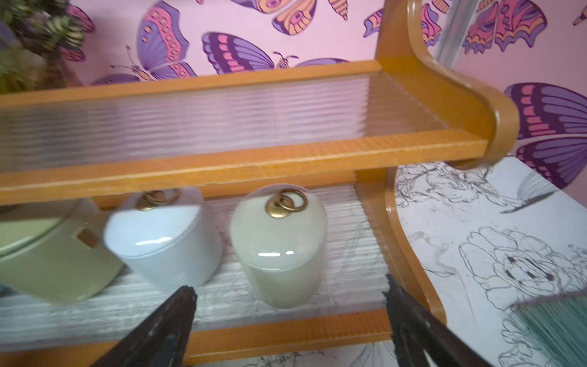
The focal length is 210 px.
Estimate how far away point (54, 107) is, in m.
0.189
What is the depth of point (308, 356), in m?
0.175
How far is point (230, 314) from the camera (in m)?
0.200
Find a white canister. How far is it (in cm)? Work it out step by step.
Position in the image: (278, 223)
Endpoints: (232, 241), (324, 249)
Apparent size = √((324 − 232)² + (249 − 241)²) = 92 px
Actual size ≈ 7.0 cm
Distance from the camera = focal length × actual size ÷ apparent size = 210 × 7.0 ÷ 92 = 16.0 cm
